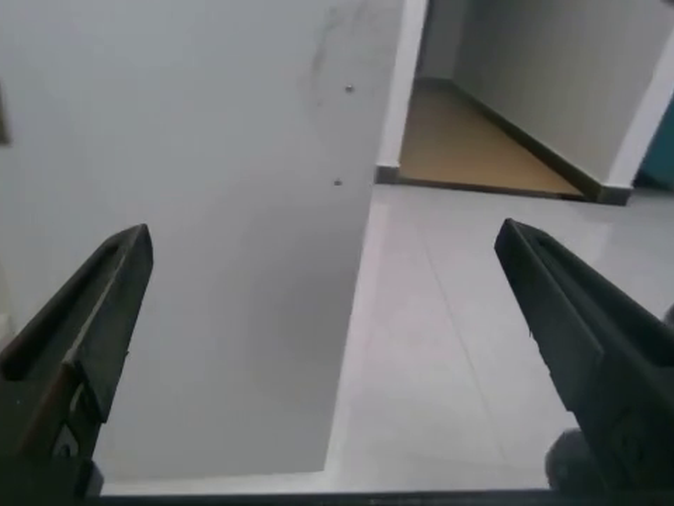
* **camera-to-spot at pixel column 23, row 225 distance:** 17.8 in
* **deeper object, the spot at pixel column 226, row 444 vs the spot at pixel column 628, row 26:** the spot at pixel column 628, row 26
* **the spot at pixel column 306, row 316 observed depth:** 22.4 in
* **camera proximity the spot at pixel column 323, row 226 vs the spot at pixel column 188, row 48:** the spot at pixel column 188, row 48
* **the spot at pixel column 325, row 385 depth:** 24.8 in
